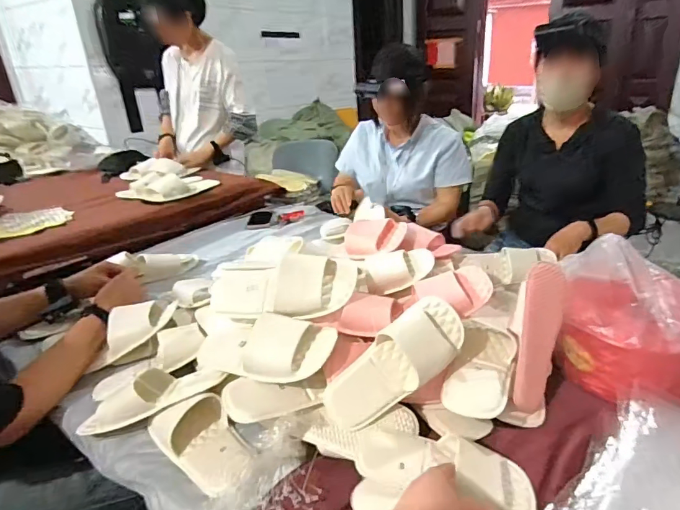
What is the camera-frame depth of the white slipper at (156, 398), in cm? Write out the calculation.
Opposite edges: (76, 433), (217, 370)
Real size parallel to the image plane ≈ 24.3 cm
Apparent size = √((217 − 76)² + (433 − 370)²) = 154 px
Focal length ≈ 440 px
Depth = focal length × real size / apparent size = 440 × 24.3 / 154 = 69.4 cm
